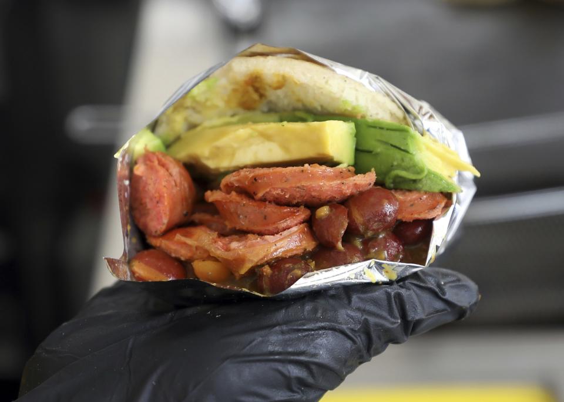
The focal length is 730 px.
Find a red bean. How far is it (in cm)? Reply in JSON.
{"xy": [281, 274], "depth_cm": 20.4}
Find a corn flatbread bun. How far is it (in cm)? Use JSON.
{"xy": [275, 94], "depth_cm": 22.4}
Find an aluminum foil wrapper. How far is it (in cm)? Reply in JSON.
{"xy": [342, 272], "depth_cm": 20.3}
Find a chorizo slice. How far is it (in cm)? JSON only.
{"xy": [298, 184], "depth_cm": 20.5}
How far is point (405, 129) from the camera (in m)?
0.21
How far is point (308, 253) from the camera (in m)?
0.21
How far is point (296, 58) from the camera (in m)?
0.22
